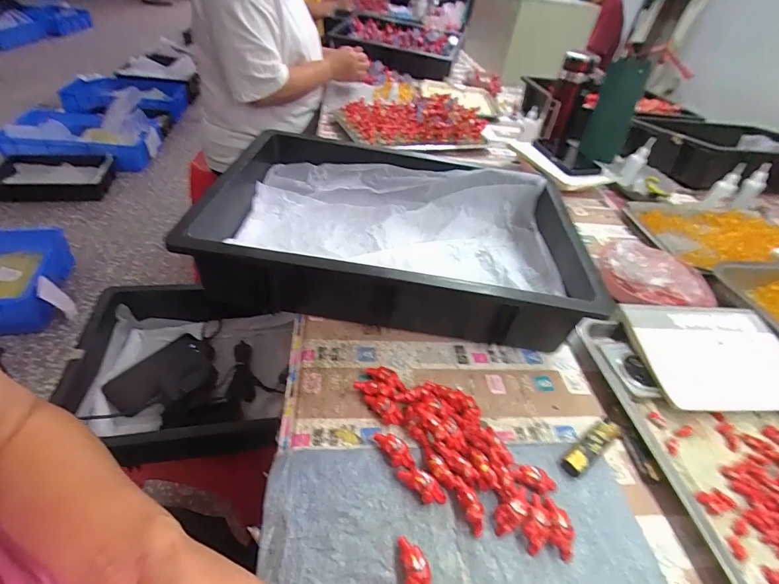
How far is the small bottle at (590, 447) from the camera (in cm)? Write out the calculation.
Opposite edges: (613, 422), (566, 472)
True size ≈ 6.5 cm
Apparent size = sqrt((613 - 566)^2 + (472 - 422)^2) = 69 px
Focal length ≈ 400 px
Depth = focal length * true size / apparent size = 400 * 6.5 / 69 = 37.7 cm
